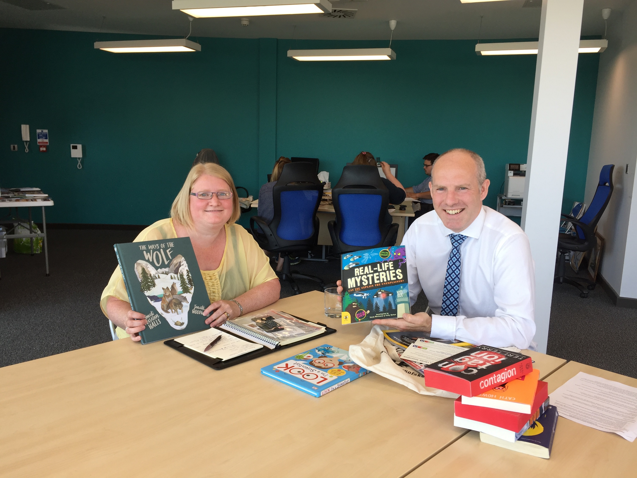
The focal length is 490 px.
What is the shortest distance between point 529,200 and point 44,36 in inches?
319

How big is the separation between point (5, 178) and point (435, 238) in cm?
825

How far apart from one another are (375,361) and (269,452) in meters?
0.48

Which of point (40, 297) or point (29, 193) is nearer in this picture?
point (40, 297)

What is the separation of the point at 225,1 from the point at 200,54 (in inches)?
178

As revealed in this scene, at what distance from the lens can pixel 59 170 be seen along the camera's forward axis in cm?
816

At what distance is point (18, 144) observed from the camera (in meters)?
8.01

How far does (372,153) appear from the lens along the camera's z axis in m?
7.89

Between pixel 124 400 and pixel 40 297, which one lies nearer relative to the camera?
pixel 124 400

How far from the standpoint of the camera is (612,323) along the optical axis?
4207mm

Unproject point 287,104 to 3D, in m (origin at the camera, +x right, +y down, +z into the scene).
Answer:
(-0.51, -2.24, 8.11)

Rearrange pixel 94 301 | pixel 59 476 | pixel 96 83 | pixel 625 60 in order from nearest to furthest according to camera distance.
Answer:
1. pixel 59 476
2. pixel 94 301
3. pixel 625 60
4. pixel 96 83

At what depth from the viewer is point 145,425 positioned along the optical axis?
1138 millimetres

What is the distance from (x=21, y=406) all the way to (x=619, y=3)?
6663 millimetres

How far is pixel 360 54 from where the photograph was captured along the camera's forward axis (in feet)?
20.9

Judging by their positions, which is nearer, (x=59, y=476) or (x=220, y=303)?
(x=59, y=476)

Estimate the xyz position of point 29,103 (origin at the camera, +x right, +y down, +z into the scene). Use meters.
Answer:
(-4.74, -2.22, 8.00)

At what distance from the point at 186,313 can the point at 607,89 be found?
6.48 meters

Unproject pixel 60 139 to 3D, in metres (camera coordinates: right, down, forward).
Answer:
(-4.29, -1.65, 8.12)

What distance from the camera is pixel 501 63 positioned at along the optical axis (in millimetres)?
7266

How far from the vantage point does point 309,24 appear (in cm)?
686

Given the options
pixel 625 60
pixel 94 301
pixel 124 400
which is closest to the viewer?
pixel 124 400

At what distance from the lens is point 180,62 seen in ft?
26.6
